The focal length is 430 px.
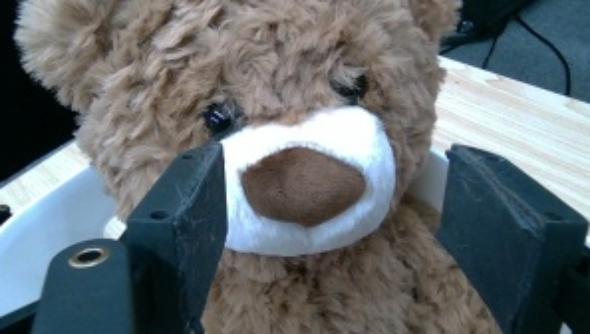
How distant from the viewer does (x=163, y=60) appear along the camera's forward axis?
0.127m

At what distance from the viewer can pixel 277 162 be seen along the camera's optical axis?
0.116 m

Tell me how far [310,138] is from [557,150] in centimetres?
31.4

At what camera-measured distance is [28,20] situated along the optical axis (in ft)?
0.453

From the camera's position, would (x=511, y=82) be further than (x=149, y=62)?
Yes

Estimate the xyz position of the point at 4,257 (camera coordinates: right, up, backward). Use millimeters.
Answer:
(-136, -43, -204)

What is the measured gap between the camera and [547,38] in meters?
1.445

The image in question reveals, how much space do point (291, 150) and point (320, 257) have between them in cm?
5.1

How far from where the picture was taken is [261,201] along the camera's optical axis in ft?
0.383

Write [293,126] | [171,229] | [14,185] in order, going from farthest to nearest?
1. [14,185]
2. [293,126]
3. [171,229]

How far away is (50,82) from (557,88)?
4.744 ft

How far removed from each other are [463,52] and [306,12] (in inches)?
60.00

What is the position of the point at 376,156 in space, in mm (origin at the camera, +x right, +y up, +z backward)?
(23, 3, -120)

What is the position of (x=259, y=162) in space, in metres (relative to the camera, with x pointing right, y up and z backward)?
(-0.010, 0.001, -0.117)

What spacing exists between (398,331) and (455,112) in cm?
28.1

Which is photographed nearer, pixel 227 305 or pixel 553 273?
pixel 553 273

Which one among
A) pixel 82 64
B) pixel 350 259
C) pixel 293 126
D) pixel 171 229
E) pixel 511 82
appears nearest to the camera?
pixel 171 229

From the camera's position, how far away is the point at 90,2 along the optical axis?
134 mm

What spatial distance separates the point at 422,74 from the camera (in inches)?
5.85

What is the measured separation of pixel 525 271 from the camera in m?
0.074

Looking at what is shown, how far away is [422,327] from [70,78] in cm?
16.2

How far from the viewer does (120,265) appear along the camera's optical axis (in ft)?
0.216
